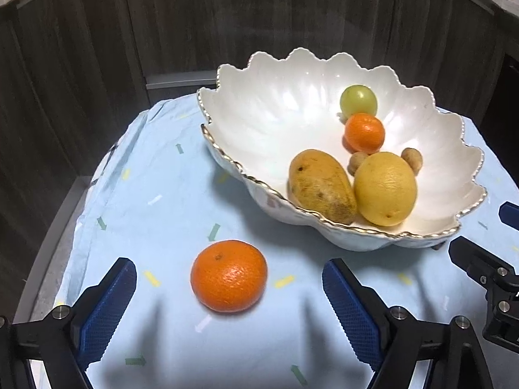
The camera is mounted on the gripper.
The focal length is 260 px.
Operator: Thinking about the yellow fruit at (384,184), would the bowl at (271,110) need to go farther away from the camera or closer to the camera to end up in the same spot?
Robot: closer
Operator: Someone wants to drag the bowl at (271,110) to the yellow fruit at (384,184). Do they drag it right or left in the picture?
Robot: right
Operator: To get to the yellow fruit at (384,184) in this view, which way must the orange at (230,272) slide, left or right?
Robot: right
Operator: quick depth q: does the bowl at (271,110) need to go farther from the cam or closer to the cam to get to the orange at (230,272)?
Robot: closer
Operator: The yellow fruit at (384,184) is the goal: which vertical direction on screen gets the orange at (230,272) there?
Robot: up
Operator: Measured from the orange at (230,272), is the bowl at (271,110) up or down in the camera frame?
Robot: up
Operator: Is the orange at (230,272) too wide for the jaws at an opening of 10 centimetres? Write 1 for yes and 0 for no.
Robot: 0
